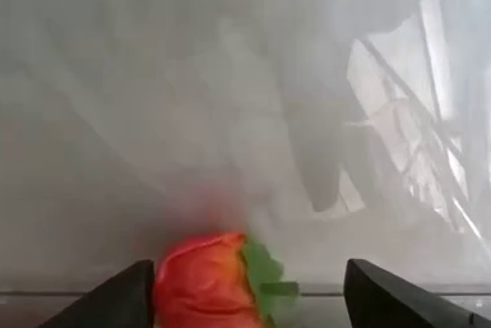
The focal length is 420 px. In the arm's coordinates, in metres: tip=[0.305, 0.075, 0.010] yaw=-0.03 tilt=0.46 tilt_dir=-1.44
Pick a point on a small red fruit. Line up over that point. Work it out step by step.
Small red fruit: at (205, 295)
Spot straight below the gripper: (253, 281)
Gap right in the picture ~ -0.013 m
Gap up in the picture ~ 0.010 m (measured in the arm's xy plane; from this camera angle, the point appears below the landing spot)
Picture right, in the arm's axes = (cos(yaw), sin(yaw)) = (cos(-0.03), sin(-0.03)) = (1.000, -0.030)
Picture up, in the arm's axes = (-sin(yaw), cos(yaw)) = (0.030, 1.000)
Move = gap right * picture right + gap up * picture up = -0.013 * (1.000, -0.030) + 0.010 * (0.030, 1.000) = (-0.013, 0.010) m
Goal = tip + move = (0.305, 0.075) + (-0.013, 0.010) = (0.292, 0.085) m
Length of the move = sqrt((-0.013)**2 + 0.010**2) = 0.016 m
Lined up to begin with (within 0.02 m)? 0.016 < 0.02, so yes
